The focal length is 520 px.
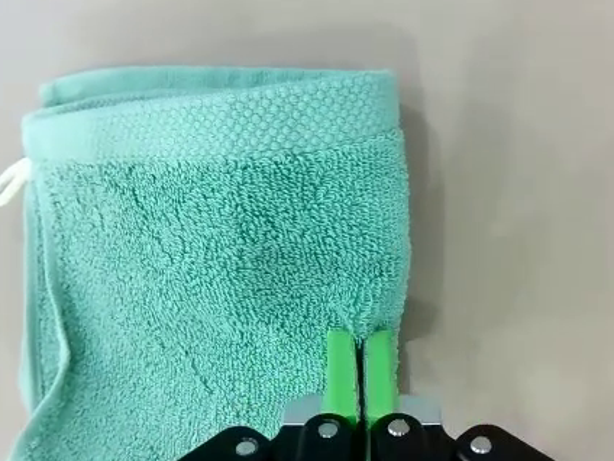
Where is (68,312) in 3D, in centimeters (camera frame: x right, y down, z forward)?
(-9.3, 3.2, 18.9)

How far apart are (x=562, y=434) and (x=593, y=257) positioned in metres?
0.062

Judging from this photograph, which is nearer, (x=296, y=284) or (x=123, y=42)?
(x=296, y=284)

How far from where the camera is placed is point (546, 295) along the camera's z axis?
0.152m

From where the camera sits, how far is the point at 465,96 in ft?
0.506

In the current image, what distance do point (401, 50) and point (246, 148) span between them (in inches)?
2.50

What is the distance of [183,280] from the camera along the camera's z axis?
0.532 ft

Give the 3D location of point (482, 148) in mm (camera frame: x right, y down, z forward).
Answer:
(54, -25, 154)

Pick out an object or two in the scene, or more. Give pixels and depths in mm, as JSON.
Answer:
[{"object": "folded green towel", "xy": [213, 257], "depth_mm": 154}]

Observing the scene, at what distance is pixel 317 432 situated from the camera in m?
0.098

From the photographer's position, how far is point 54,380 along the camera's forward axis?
0.633ft

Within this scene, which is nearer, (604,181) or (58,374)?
(604,181)

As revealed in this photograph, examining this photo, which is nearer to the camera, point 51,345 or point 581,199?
point 581,199

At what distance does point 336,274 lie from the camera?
0.146 metres

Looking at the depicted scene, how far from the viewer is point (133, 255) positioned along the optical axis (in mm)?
167

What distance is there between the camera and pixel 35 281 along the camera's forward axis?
19.8 cm

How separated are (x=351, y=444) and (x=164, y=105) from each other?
101mm

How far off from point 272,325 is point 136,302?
0.051 metres
